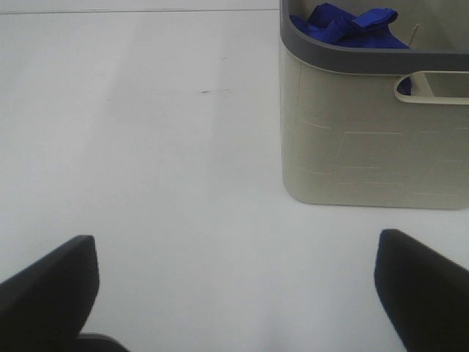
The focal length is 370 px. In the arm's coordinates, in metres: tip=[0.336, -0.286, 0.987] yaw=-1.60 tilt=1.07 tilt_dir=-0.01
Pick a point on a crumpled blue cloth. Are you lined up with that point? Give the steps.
Crumpled blue cloth: at (352, 28)
Spot straight below the gripper: below the picture
Gap right in the picture ≈ 0.147 m
Gap up in the picture ≈ 0.369 m
Picture right, in the arm's axes = (cos(yaw), sin(yaw)) = (cos(-1.60), sin(-1.60)) = (-0.029, -1.000)
Picture up, in the arm's axes = (-sin(yaw), cos(yaw)) = (1.000, -0.029)
Move = gap right * picture right + gap up * picture up = 0.147 * (-0.029, -1.000) + 0.369 * (1.000, -0.029) = (0.365, -0.158) m
Goal = tip + move = (0.336, -0.286) + (0.365, -0.158) = (0.701, -0.444) m
Distance to move = sqrt(0.365^2 + (-0.158)^2) = 0.398 m
Lined up (within 0.02 m)? 0.398 >= 0.02, so no
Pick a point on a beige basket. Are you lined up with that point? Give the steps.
Beige basket: at (374, 140)
Spot straight below the gripper: below the picture
Gap right in the picture ≈ 0.122 m
Gap up in the picture ≈ 0.168 m
Picture right, in the arm's axes = (cos(yaw), sin(yaw)) = (cos(-1.60), sin(-1.60)) = (-0.029, -1.000)
Picture up, in the arm's axes = (-sin(yaw), cos(yaw)) = (1.000, -0.029)
Move = gap right * picture right + gap up * picture up = 0.122 * (-0.029, -1.000) + 0.168 * (1.000, -0.029) = (0.164, -0.127) m
Goal = tip + move = (0.336, -0.286) + (0.164, -0.127) = (0.500, -0.413) m
Distance to move = sqrt(0.164^2 + (-0.127)^2) = 0.207 m
Lined up (within 0.02 m)? 0.207 >= 0.02, so no
